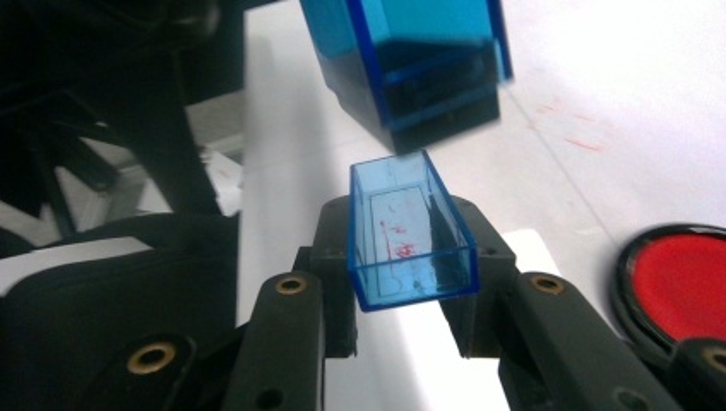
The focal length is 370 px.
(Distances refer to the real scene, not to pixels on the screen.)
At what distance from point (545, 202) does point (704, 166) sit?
0.274 feet

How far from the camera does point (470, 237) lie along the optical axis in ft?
0.25

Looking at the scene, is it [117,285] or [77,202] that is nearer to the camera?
[117,285]

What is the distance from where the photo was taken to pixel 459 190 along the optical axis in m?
0.22

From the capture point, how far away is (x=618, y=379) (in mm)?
49

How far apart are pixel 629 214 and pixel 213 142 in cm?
131.3

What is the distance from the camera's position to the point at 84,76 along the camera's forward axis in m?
0.31

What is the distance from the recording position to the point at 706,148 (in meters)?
0.20

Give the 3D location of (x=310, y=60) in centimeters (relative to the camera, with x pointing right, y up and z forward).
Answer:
(-4.6, 12.9, 33.2)

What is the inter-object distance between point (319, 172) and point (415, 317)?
0.12 m

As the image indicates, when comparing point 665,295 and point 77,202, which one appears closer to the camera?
point 665,295

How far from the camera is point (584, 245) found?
7.26 inches

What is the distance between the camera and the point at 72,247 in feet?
0.91

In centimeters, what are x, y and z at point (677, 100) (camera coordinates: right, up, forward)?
(19.1, 6.4, 22.4)

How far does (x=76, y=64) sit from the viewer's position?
290 mm

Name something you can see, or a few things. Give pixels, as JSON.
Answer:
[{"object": "cap", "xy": [408, 232]}]

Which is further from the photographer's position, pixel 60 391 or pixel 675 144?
pixel 675 144

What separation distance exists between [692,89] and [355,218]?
0.26 m
